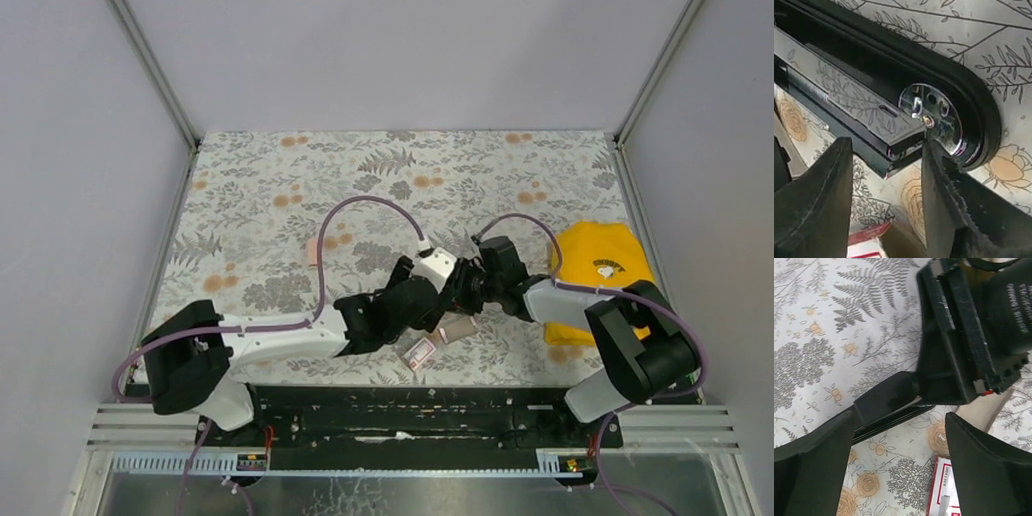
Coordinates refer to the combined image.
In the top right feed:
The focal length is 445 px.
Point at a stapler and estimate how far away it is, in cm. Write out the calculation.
Pixel: (853, 71)
Opposite edges: (832, 131), (882, 27)
Span in the image = sqrt((882 - 832)**2 + (131 - 27)**2) = 115 px
True span ~ 4.4 cm
Distance = focal length * true span / span in the image = 445 * 4.4 / 115 = 17.0 cm
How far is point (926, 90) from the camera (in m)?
0.15
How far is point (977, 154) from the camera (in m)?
0.15
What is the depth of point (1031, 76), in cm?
13.2
